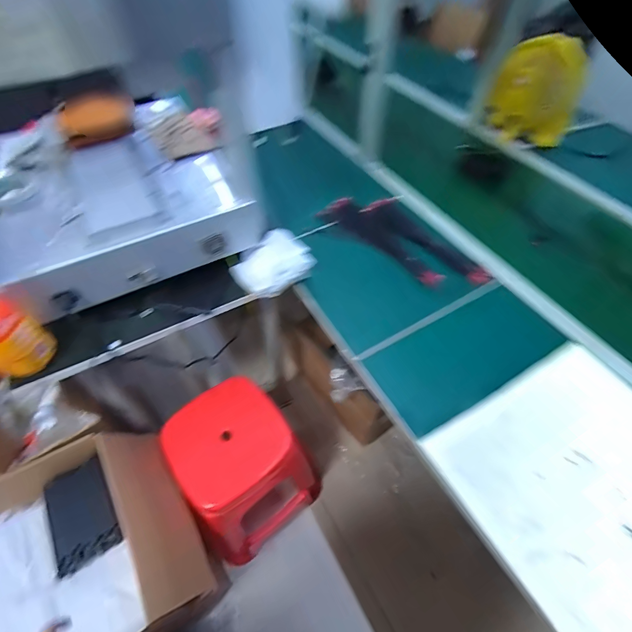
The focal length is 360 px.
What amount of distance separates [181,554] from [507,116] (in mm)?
1513

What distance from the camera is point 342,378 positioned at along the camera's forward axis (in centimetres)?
103.3

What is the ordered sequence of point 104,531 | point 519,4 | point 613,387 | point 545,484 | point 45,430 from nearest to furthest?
point 545,484, point 613,387, point 104,531, point 45,430, point 519,4

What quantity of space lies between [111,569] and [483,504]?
0.790 metres

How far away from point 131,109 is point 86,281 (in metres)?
0.438

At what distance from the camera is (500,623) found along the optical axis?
99.3 cm

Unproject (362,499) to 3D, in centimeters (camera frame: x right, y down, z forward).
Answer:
(16.4, 64.9, 129.0)

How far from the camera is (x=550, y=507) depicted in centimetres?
54.5

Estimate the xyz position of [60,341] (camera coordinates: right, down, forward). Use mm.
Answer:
(-479, 48, 675)

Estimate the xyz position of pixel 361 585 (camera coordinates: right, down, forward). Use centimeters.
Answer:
(14.4, 84.9, 115.2)

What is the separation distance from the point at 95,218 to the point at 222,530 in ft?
2.360

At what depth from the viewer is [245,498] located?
84.8cm

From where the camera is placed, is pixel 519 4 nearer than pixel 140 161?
No

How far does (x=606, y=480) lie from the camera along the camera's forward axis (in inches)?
21.86

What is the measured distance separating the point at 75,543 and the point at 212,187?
0.778m

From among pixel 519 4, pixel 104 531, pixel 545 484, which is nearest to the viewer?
pixel 545 484

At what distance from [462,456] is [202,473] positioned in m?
0.599

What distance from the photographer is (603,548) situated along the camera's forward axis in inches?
20.28

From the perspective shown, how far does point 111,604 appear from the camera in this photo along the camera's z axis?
2.499 feet

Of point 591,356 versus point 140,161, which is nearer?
point 591,356

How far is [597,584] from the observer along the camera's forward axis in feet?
1.621

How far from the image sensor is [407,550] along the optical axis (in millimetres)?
1161

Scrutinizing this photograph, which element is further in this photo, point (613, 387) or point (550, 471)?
point (613, 387)
